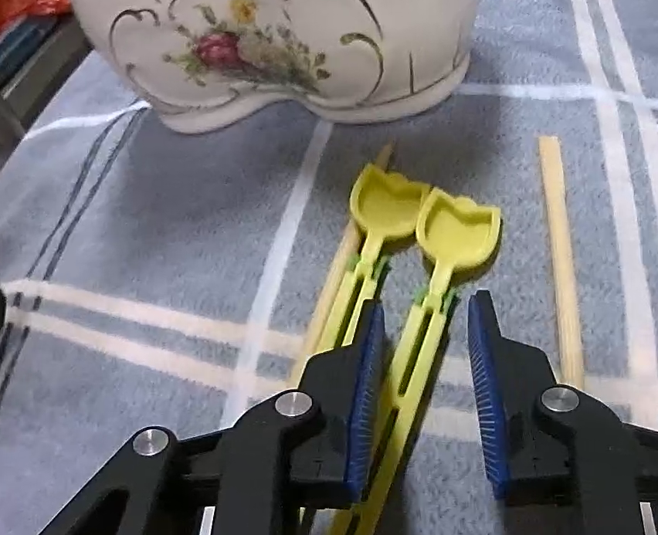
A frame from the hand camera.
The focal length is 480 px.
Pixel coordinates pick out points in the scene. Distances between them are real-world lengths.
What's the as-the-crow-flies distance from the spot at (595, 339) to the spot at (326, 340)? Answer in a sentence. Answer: Measured point to point, the spot at (595, 339) and the spot at (326, 340) are 75 millimetres apart.
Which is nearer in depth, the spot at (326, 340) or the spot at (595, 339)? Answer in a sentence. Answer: From the camera's viewpoint, the closer of the spot at (326, 340) and the spot at (595, 339) is the spot at (595, 339).
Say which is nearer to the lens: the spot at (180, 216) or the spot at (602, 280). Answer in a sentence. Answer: Looking at the spot at (180, 216) and the spot at (602, 280), the camera sits closer to the spot at (602, 280).
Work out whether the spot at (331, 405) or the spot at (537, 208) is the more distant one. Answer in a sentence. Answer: Ranking the spot at (331, 405) and the spot at (537, 208) by depth, the farther comes out as the spot at (537, 208).
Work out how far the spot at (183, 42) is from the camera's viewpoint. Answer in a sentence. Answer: Seen from the camera, the spot at (183, 42) lies at a depth of 160 millimetres.
